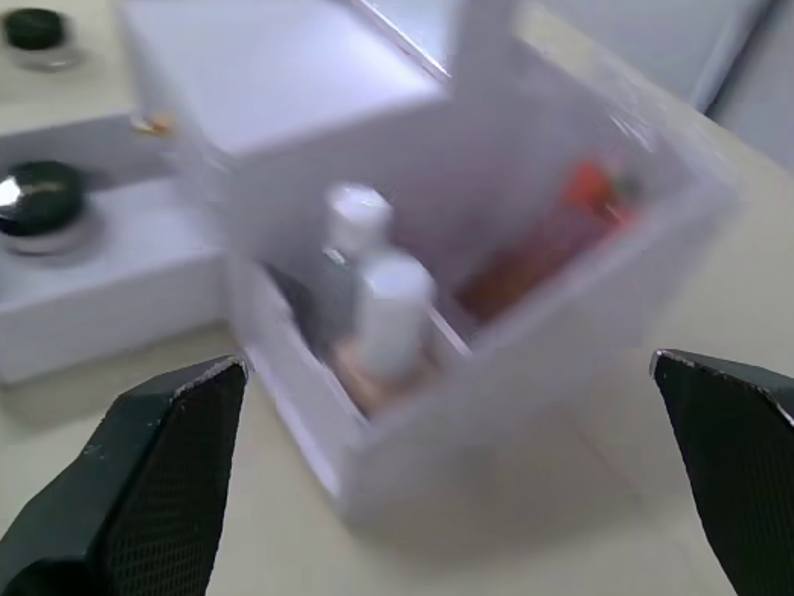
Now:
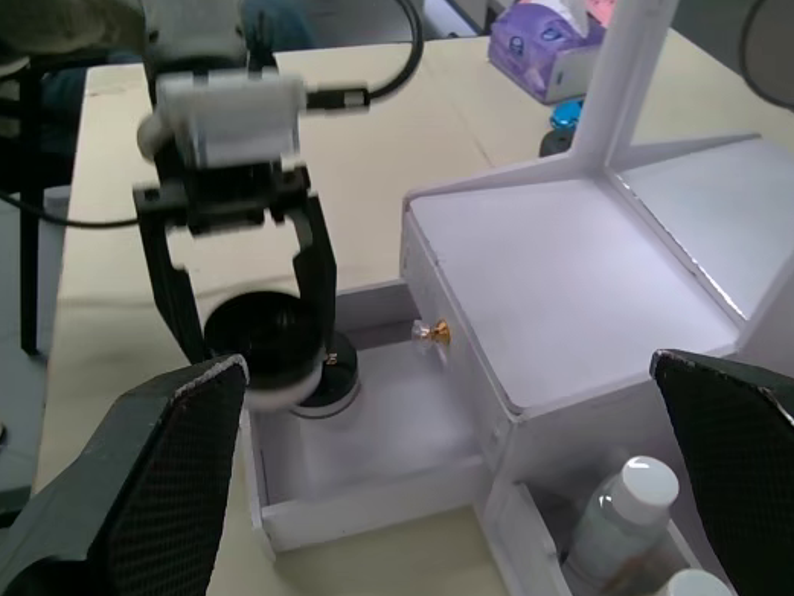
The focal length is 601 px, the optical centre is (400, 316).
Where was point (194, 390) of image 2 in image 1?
on the gripper
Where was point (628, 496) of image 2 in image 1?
[343, 223]
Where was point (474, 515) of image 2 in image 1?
[229, 330]
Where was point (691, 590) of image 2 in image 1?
[389, 270]
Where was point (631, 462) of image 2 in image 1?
[343, 193]
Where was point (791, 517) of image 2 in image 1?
on the gripper
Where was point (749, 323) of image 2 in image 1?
[448, 67]
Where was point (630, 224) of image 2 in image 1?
[356, 26]
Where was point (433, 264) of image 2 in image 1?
[146, 54]
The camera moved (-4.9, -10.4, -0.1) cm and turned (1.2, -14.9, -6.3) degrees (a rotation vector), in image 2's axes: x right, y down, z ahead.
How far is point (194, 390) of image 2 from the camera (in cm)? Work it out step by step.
Match in image 1: it moves with the camera, so can't triangulate
Estimated depth ≈ 8.2 cm
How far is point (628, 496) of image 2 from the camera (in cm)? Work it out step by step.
Match in image 1: (343, 223)
Lens distortion: small
Corrected for the turn = (343, 223) rotated by (-1.2, 14.9, 6.3) degrees = (510, 238)
Shift in y = 238 − 496 = -258 px
Pixels from centre = 238 − 316 = -78 px
Depth = (focal length × move down − pixels from centre × move ahead) / shift = (601 × (-10.4) − (-78) × (-0.1)) / (-258) = (-6250.4 − 7.8) / (-258) = -6258.2 / (-258) = 24.3 cm
